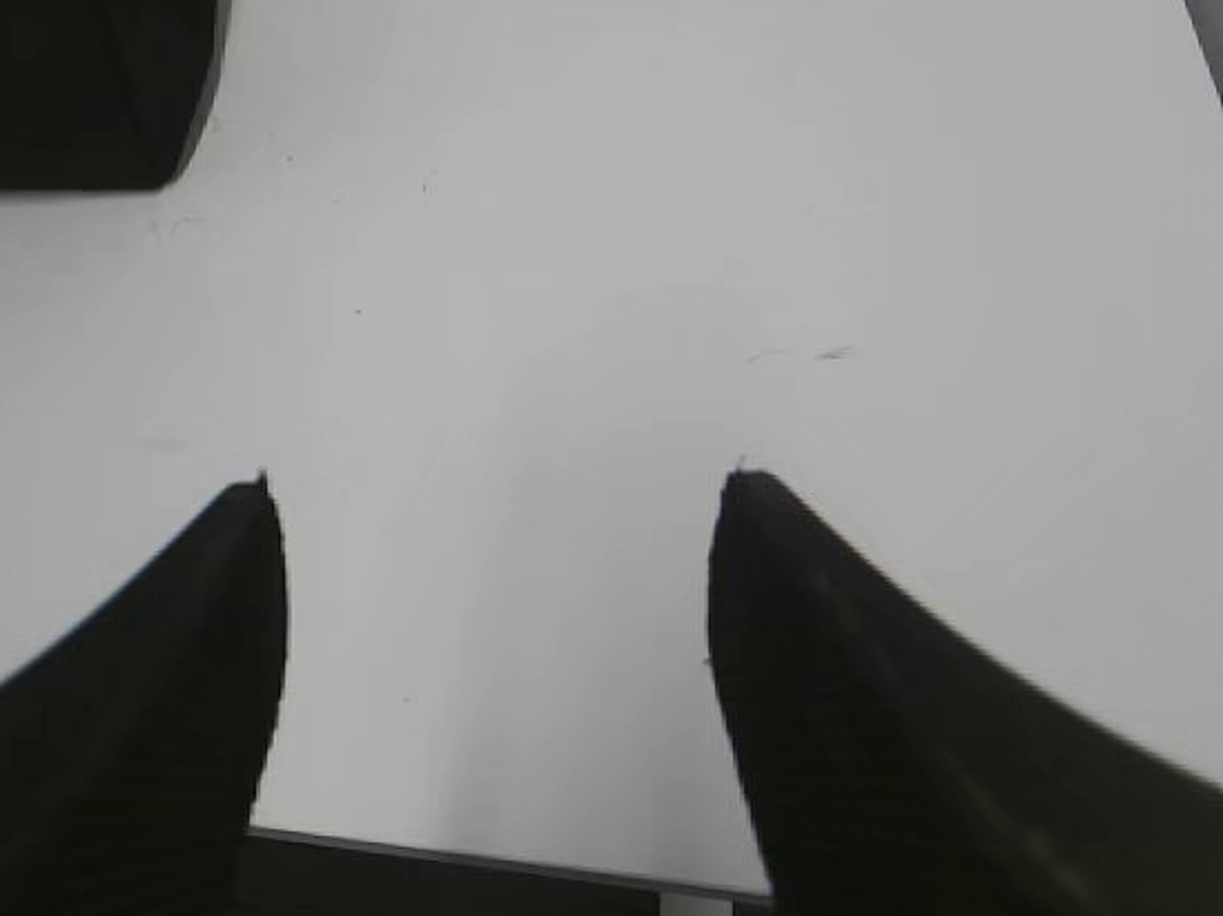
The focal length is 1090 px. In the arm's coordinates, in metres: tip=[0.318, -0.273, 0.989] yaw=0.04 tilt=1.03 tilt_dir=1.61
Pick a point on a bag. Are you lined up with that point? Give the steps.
Bag: pixel (23, 27)
Going straight down, the gripper lands at: (486, 890)
Error right in the picture ≈ -0.155 m
Error up in the picture ≈ 0.249 m
Picture right, in the arm's axes = (cos(yaw), sin(yaw)) = (cos(0.04), sin(0.04)) = (0.999, 0.040)
Picture up, in the arm's axes = (-sin(yaw), cos(yaw)) = (-0.040, 0.999)
Move = error right × picture right + error up × picture up = -0.155 × (0.999, 0.040) + 0.249 × (-0.040, 0.999) = (-0.165, 0.243) m
Target = tip + move = (0.318, -0.273) + (-0.165, 0.243) = (0.153, -0.030) m
Length of the move = √((-0.165)² + 0.243²) = 0.294 m
Lined up (within 0.02 m)? 0.294 ≥ 0.02, so no
